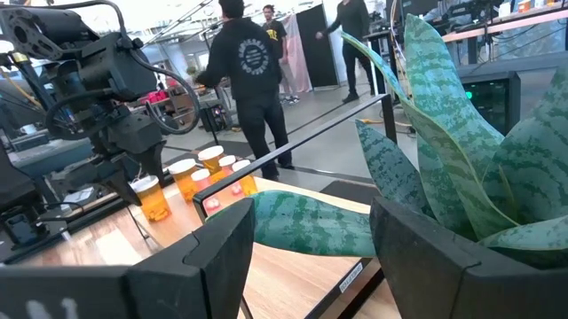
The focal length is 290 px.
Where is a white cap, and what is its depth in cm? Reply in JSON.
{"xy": [184, 165], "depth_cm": 50.7}
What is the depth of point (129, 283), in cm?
3.8
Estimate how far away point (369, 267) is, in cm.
28.9
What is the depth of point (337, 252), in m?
0.120
